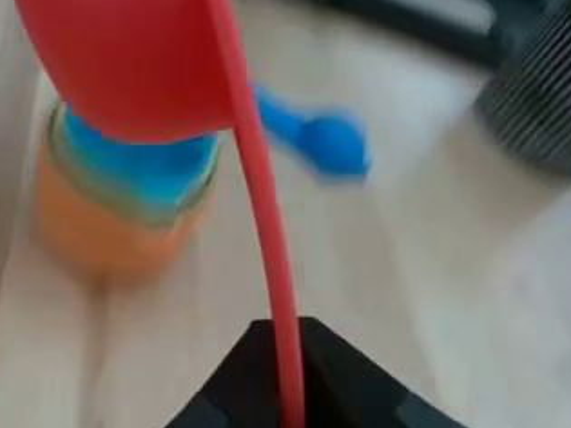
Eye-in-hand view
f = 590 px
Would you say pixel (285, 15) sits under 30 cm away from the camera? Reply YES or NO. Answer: NO
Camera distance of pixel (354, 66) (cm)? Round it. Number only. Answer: 54
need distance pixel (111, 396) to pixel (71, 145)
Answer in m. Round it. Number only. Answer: 0.10
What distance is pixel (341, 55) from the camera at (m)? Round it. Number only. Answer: 0.55
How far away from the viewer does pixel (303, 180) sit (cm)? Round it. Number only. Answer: 39
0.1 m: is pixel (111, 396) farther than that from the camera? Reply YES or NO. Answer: YES
